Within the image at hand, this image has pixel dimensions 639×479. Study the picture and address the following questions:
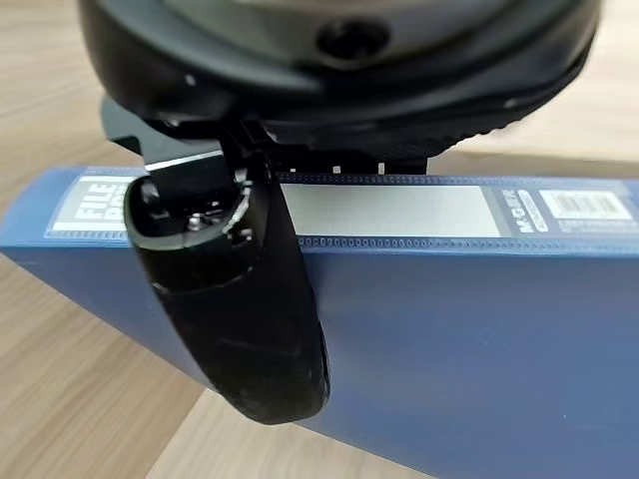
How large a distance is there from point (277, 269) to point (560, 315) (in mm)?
91

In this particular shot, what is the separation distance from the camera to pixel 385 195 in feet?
0.282

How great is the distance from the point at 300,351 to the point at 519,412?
0.124 m

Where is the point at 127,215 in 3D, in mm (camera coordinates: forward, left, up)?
(61, 39, 7)

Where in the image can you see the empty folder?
[439,299]

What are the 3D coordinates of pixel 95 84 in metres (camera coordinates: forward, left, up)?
(0.204, 0.152, 0.113)

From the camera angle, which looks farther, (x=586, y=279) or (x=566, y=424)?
(x=566, y=424)

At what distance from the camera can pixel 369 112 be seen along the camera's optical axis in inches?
2.10

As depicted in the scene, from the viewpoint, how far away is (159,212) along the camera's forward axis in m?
0.064

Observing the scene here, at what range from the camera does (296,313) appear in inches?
2.93

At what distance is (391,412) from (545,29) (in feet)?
0.508

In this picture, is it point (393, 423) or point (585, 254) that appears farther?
point (393, 423)

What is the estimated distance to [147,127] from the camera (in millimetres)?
61

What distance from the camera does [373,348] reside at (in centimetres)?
11.1

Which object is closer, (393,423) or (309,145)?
(309,145)

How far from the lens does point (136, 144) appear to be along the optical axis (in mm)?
63

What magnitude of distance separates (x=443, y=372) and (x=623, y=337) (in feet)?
0.195

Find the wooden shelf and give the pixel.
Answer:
(60, 338)

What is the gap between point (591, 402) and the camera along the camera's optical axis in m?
0.128
